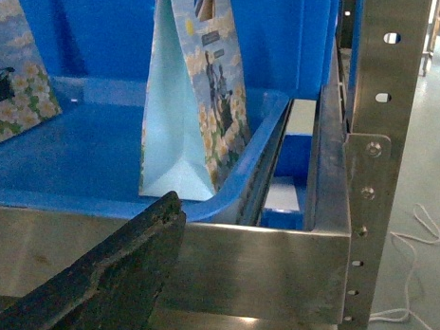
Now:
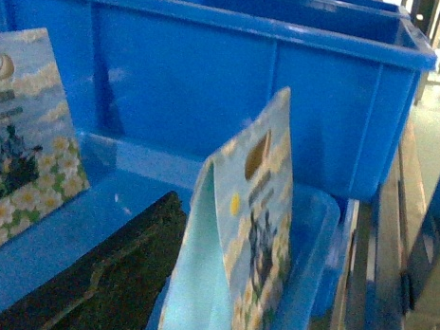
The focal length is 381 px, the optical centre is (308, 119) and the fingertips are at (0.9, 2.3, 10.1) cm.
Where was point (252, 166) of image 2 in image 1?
[200, 12]
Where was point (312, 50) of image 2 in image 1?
out of view
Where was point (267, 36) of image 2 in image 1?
out of view
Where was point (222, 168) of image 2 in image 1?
out of view
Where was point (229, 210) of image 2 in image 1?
[184, 25]
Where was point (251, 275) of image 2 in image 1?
[213, 108]
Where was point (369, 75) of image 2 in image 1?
out of view
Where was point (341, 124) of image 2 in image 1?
[281, 25]
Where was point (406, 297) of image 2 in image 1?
[345, 130]
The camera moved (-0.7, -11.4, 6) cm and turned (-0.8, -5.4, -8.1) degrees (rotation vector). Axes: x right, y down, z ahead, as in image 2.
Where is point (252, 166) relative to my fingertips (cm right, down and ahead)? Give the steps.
In image 1: (200, 12)
Lens distortion: small
Corrected for the turn = (200, 12) rotated by (0.8, 5.4, 8.1) degrees = (254, -3)
Parallax in y = -3 - 166 = -169 px
Pixels from centre = -3 - 119 = -122 px
Depth = (focal length · move down - pixels from centre · move ahead) / parallax = (381 · (-11.4) - (-122) · 6) / (-169) = (-4343.4 - (-732)) / (-169) = -3611.4 / (-169) = 21.4 cm
Right of the camera = (x - centre x) · depth / focal length = (252 - 308) · 21.4 / 381 = -3.1 cm
Down from the camera = (y - centre y) · depth / focal length = (166 - 119) · 21.4 / 381 = 2.6 cm
Offset = (right, down, depth) - fingertips = (-3.1, 2.6, 21.4) - (0.9, 2.3, 10.1) = (-4.0, 0.3, 11.3) cm
Would the fingertips close on that exact spot? no
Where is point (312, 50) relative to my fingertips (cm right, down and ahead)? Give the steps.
In image 1: out of view, so can't triangulate
Depth by eye ≈ 34.5 cm
Right of the camera = (x - centre x) · depth / focal length = (312 - 308) · 34.5 / 381 = 0.4 cm
Down from the camera = (y - centre y) · depth / focal length = (50 - 119) · 34.5 / 381 = -6.2 cm
Offset = (right, down, depth) - fingertips = (0.4, -6.2, 34.5) - (0.9, 2.3, 10.1) = (-0.5, -8.5, 24.4) cm
Would the fingertips close on that exact spot? no
